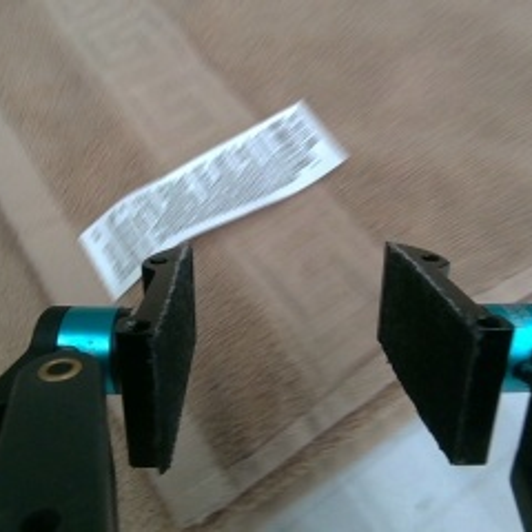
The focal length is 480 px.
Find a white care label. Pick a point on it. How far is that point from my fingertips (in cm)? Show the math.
Where the fingertips would meet: at (276, 293), depth ≈ 11.2 cm
White care label: at (275, 158), depth ≈ 18.5 cm
Forward = object depth - fingertip depth = 18.5 - 11.2 = 7.3 cm
Right of the fingertips ≈ 0.5 cm
Down from the fingertips ≈ -4.7 cm
Total distance = sqrt(forward^2 + right^2 + down^2) = sqrt(7.3^2 + 0.5^2 + (-4.7)^2) = 8.7 cm
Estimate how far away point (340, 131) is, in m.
0.19
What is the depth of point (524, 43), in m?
0.21
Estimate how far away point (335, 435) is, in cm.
13.7
